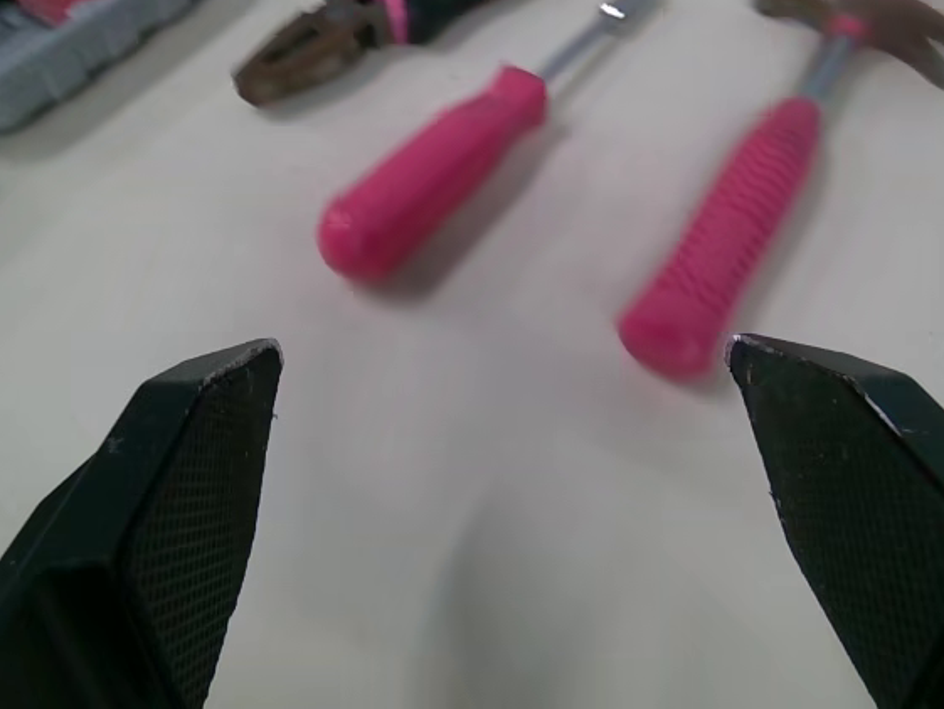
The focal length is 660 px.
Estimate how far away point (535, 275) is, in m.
0.17
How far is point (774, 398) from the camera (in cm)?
8.9
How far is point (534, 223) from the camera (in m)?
0.18
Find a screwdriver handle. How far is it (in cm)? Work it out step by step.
Position in the image: (386, 216)
Opposite edges: (408, 142), (461, 202)
Apparent size = sqrt((461 - 408)^2 + (202 - 142)^2) = 80 px
Physical size: about 2.2 cm
Depth = focal length * physical size / apparent size = 660 * 2.2 / 80 = 18.2 cm
